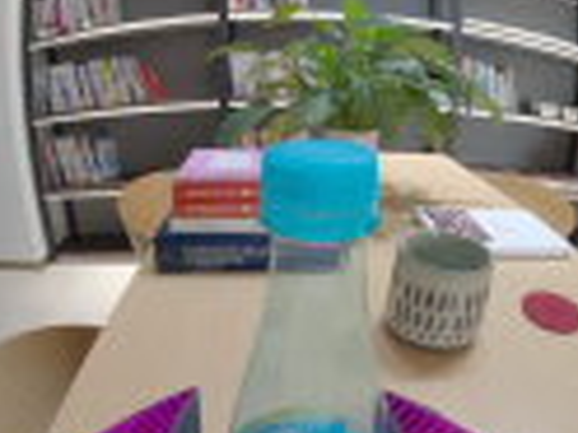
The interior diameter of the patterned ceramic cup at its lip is 9 cm.
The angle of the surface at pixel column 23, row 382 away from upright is 29°.
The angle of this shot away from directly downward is 69°.
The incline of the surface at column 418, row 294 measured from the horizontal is 88°.
